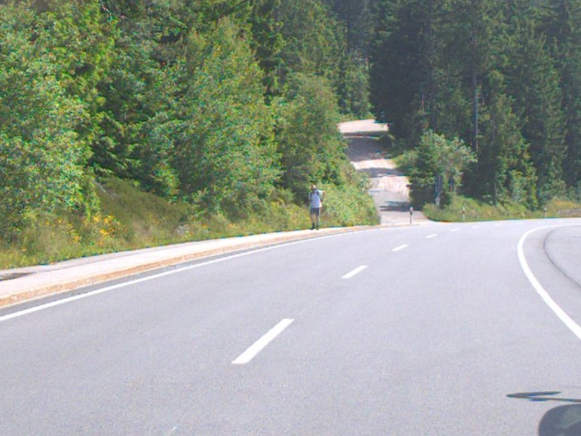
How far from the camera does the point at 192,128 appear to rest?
46146mm

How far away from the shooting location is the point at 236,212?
51402 mm

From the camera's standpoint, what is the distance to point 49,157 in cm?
2808

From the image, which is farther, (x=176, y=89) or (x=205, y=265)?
(x=176, y=89)

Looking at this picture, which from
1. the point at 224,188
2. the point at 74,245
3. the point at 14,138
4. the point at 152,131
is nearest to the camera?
the point at 14,138

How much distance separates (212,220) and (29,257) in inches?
801

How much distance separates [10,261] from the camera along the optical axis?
82.1 ft

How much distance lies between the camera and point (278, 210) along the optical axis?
57.0m

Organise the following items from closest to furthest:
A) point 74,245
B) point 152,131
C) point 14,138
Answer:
1. point 14,138
2. point 74,245
3. point 152,131

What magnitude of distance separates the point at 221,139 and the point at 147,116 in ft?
9.39

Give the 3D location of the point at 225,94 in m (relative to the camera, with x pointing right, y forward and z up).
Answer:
(-2.43, 47.70, 4.35)

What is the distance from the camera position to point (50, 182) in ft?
90.5

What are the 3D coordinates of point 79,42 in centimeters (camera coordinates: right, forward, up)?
(-552, 3353, 435)

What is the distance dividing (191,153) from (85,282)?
90.4 feet

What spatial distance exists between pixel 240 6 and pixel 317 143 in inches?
315

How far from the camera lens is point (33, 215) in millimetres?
30338

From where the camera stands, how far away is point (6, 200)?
25759 millimetres

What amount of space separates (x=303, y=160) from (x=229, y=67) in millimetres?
18839

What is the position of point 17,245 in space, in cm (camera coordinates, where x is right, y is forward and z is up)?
(-578, 2718, -55)

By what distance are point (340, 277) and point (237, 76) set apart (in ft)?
95.9

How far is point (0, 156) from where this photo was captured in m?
27.2

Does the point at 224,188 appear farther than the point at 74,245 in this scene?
Yes
